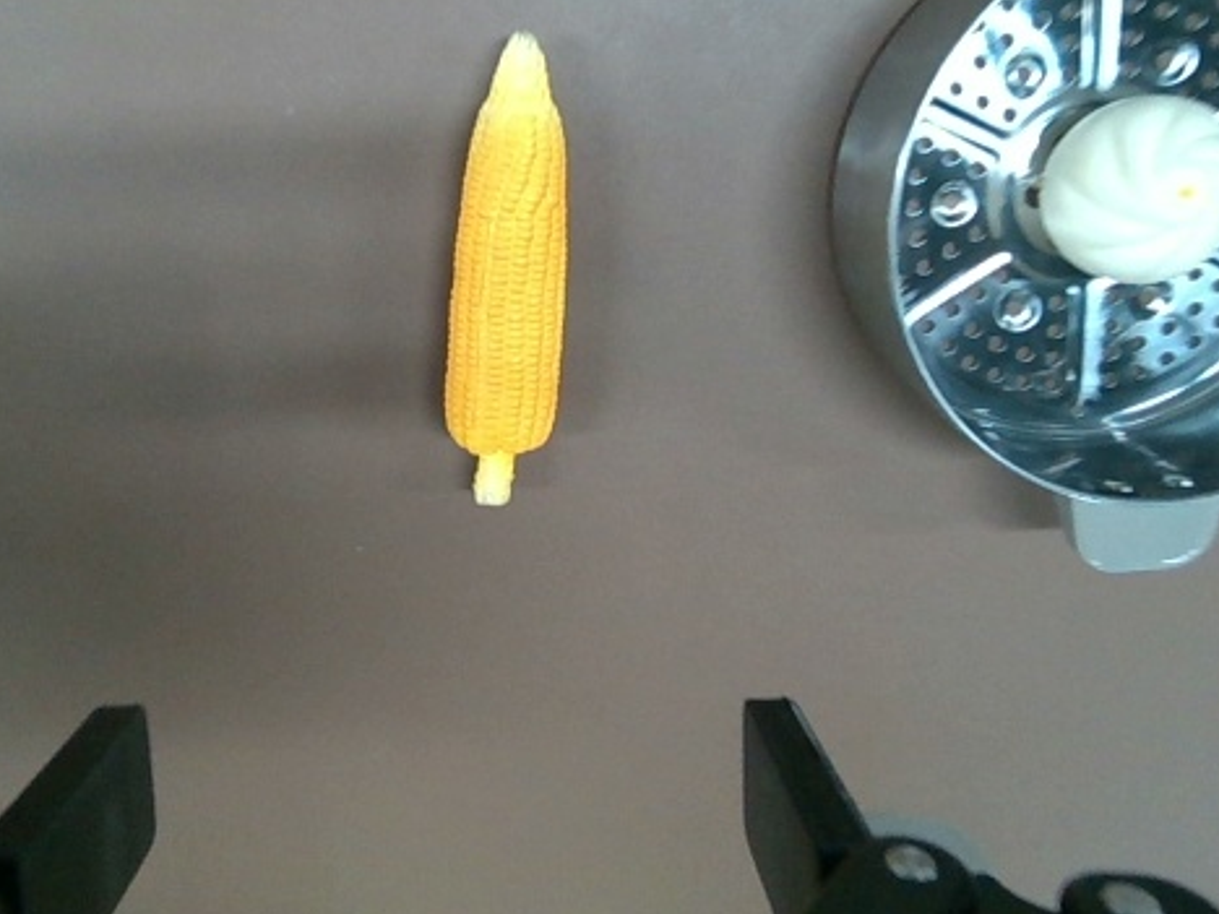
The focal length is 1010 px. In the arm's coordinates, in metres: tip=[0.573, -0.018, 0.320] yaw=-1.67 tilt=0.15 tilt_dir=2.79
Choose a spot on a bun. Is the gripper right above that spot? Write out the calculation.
Bun: pixel (1147, 188)
Where the gripper would land: (509, 323)
Error right in the picture ≈ 0.258 m
Error up in the picture ≈ 0.055 m
Picture right, in the arm's axes = (cos(yaw), sin(yaw)) = (cos(-1.67), sin(-1.67)) = (-0.099, -0.995)
Picture up, in the arm's axes = (-sin(yaw), cos(yaw)) = (0.995, -0.099)
Move = error right × picture right + error up × picture up = 0.258 × (-0.099, -0.995) + 0.055 × (0.995, -0.099) = (0.029, -0.262) m
Goal = tip + move = (0.573, -0.018) + (0.029, -0.262) = (0.602, -0.280) m
Length of the move = √(0.029² + (-0.262)²) = 0.264 m
Lined up (within 0.02 m)? 0.264 ≥ 0.02, so no
